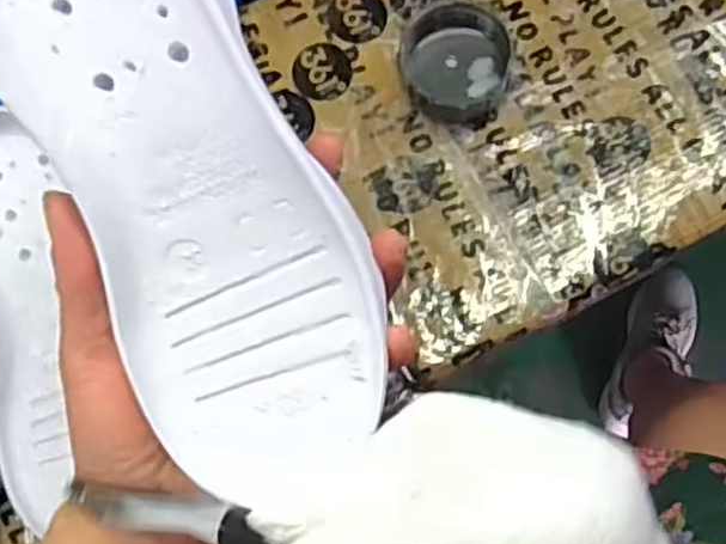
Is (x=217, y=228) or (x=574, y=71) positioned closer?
(x=217, y=228)

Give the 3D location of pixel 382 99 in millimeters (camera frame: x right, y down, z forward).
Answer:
(13, -95, 464)

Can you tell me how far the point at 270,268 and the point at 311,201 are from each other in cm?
2.8

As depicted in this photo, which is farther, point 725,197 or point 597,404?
point 597,404

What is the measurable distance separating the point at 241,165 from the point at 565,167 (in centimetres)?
22.3

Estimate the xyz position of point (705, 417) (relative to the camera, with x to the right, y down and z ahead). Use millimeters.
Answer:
(281, 118, 616)

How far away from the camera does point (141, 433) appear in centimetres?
29.2

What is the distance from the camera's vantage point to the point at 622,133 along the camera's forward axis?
443mm

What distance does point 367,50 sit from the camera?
473mm

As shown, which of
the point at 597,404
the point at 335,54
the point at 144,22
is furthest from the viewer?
the point at 597,404

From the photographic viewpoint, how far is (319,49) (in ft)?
1.561

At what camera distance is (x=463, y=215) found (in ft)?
1.443

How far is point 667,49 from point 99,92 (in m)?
0.322

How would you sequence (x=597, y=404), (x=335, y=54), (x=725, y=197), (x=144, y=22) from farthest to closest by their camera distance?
(x=597, y=404) > (x=335, y=54) > (x=725, y=197) > (x=144, y=22)

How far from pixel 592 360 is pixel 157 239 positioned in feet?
2.994

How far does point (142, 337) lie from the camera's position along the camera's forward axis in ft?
0.950

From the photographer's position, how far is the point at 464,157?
17.68 inches

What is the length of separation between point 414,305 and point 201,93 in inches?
7.44

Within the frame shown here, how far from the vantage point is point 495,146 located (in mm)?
449

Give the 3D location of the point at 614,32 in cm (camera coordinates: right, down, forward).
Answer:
(14.6, -13.7, 46.1)

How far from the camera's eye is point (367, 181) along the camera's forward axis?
0.452 meters

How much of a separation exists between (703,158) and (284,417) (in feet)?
0.928
